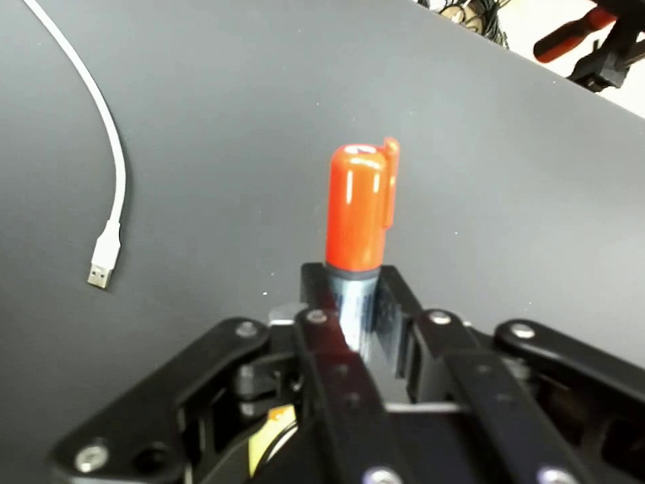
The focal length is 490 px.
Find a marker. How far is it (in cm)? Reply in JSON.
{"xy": [364, 163], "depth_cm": 14.2}
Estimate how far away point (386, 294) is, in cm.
15.3
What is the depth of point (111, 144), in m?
0.301
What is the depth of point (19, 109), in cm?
30.0
